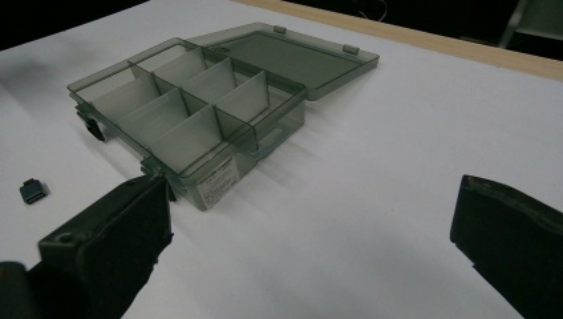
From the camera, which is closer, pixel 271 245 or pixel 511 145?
pixel 271 245

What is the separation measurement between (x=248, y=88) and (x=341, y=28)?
231 mm

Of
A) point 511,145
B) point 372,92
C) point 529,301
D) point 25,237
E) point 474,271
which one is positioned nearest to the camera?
point 529,301

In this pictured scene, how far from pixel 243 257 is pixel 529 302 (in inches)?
5.94

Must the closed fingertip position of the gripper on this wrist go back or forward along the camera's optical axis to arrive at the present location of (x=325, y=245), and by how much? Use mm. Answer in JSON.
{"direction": "forward", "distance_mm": 76}

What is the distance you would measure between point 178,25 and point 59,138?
0.902 feet

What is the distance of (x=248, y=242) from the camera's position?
0.636ft

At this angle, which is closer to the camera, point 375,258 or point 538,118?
point 375,258

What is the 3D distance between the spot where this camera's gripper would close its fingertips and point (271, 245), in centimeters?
9.4

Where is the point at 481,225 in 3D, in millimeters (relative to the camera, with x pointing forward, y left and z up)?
(70, -49, -16)

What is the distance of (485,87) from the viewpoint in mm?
289

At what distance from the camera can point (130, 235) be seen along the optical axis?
0.227 ft

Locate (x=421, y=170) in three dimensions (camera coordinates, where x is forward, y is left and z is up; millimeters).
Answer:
(223, -110, -8)

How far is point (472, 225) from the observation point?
0.073 meters

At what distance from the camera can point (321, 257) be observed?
0.183m

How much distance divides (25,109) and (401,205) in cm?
41.3

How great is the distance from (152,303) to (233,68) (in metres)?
0.222

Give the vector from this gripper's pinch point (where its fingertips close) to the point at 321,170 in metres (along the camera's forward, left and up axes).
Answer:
(0.120, -0.024, 0.000)

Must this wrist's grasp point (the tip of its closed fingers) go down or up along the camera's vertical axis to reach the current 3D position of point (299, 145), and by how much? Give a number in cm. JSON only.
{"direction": "up", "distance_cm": 2.1}

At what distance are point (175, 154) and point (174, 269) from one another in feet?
0.286

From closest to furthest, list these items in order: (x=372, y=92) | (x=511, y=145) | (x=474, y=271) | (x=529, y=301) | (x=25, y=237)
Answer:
(x=529, y=301)
(x=474, y=271)
(x=25, y=237)
(x=511, y=145)
(x=372, y=92)

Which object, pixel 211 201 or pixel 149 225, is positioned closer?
pixel 149 225

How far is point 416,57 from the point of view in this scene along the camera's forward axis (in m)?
0.339

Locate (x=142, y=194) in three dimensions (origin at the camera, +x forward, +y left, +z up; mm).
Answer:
(74, 36, -9)

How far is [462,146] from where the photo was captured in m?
0.237

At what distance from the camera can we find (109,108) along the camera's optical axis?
0.266 m

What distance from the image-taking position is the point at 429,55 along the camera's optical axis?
34.1 centimetres
